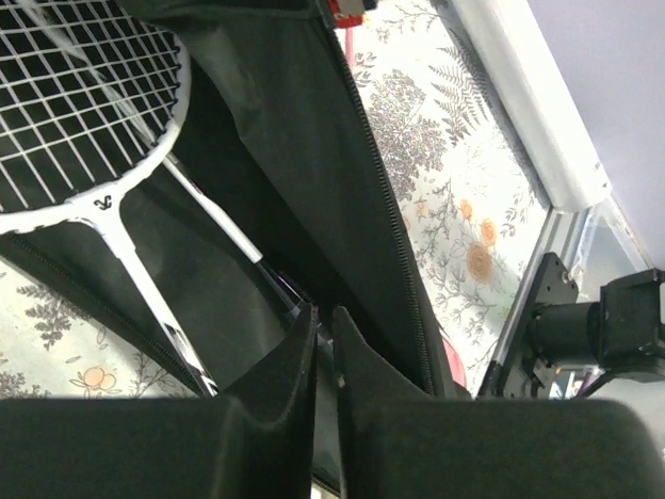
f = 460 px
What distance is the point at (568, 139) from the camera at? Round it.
It's about 51 cm away.
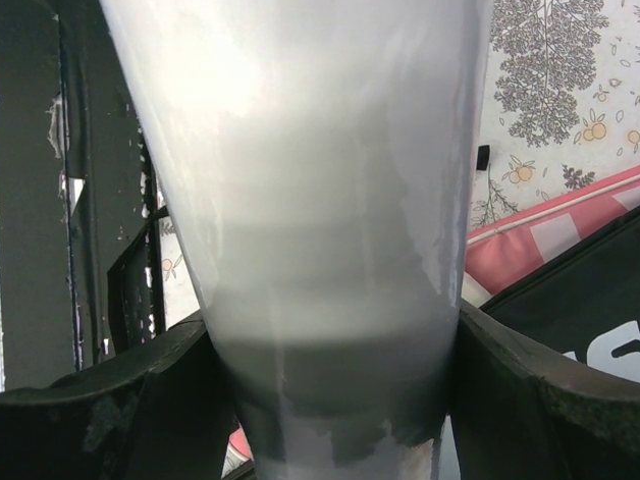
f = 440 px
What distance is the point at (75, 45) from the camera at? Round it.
It's about 36 cm away.
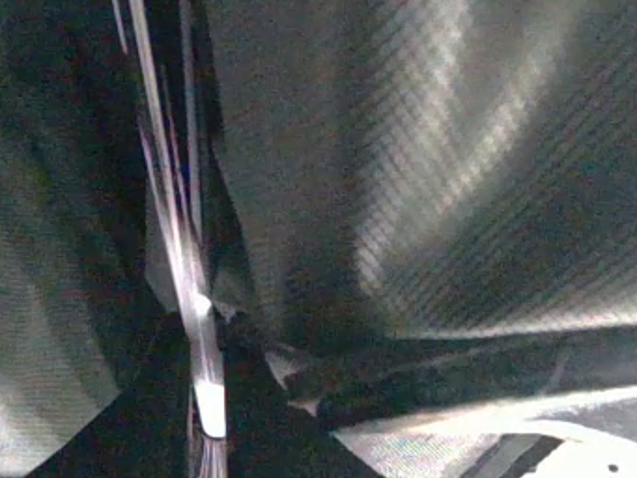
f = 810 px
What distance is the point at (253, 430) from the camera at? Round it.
It's about 9 cm away.
